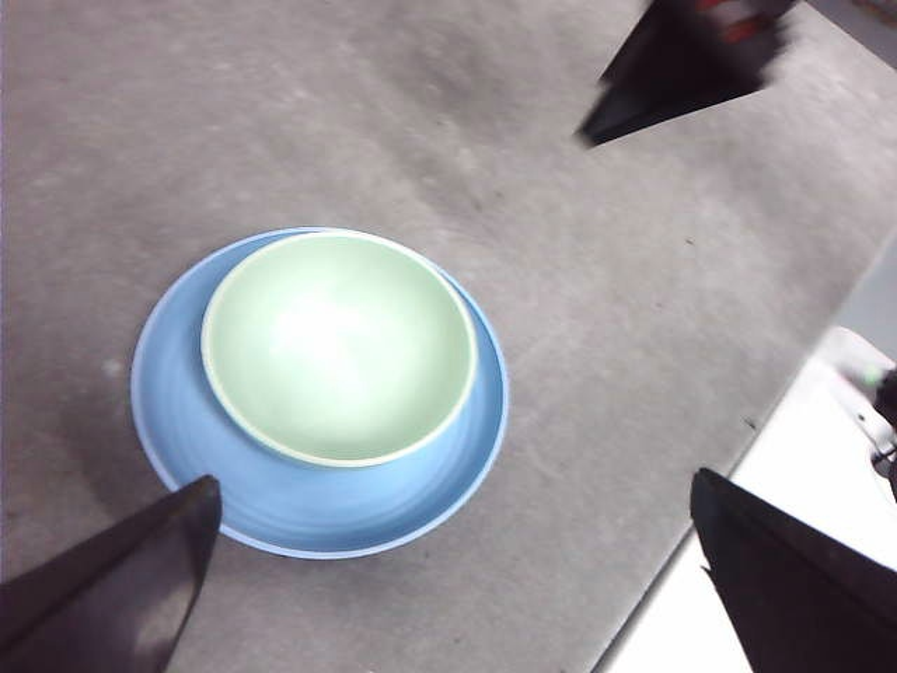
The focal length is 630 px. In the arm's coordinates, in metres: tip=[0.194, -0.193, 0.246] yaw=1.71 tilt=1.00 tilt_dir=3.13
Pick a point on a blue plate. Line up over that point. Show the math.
Blue plate: at (290, 508)
Spot straight below the gripper: below the image
Error right in the image ≈ -0.040 m
Error up in the image ≈ 0.072 m
Image right, in the arm's axes = (cos(yaw), sin(yaw)) = (cos(1.71), sin(1.71)) = (-0.139, 0.990)
Image up, in the arm's axes = (-sin(yaw), cos(yaw)) = (-0.990, -0.139)
Move = error right × image right + error up × image up = -0.040 × (-0.139, 0.990) + 0.072 × (-0.990, -0.139) = (-0.066, -0.050) m
New position = tip + move = (0.194, -0.193) + (-0.066, -0.050) = (0.128, -0.243) m
Distance to move = √((-0.066)² + (-0.050)²) = 0.083 m
Lined up already (within 0.02 m)? 0.083 ≥ 0.02, so no
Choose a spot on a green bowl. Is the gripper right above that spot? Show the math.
Green bowl: at (341, 340)
Spot straight below the gripper: below the image
Error right in the image ≈ -0.026 m
Error up in the image ≈ 0.174 m
Image right, in the arm's axes = (cos(yaw), sin(yaw)) = (cos(1.71), sin(1.71)) = (-0.139, 0.990)
Image up, in the arm's axes = (-sin(yaw), cos(yaw)) = (-0.990, -0.139)
Move = error right × image right + error up × image up = -0.026 × (-0.139, 0.990) + 0.174 × (-0.990, -0.139) = (-0.169, -0.050) m
New position = tip + move = (0.194, -0.193) + (-0.169, -0.050) = (0.025, -0.243) m
Distance to move = √((-0.169)² + (-0.050)²) = 0.176 m
Lined up (within 0.02 m)? 0.176 ≥ 0.02, so no
